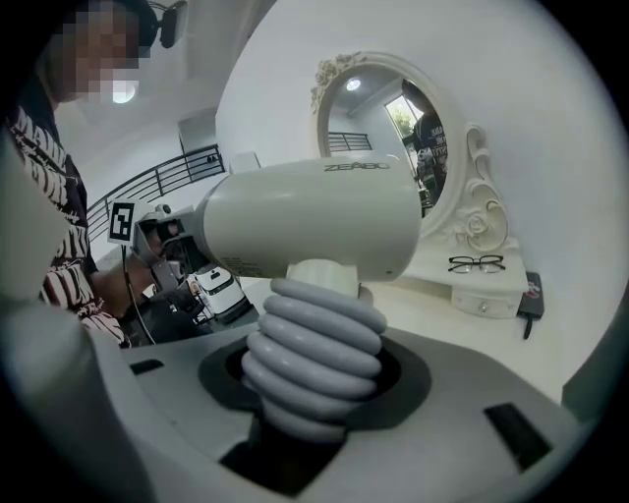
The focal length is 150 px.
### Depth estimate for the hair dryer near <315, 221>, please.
~79 millimeters

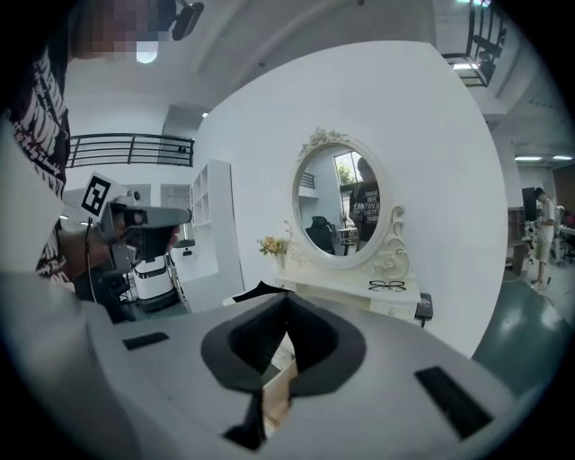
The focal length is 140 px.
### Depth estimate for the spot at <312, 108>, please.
~616 millimeters

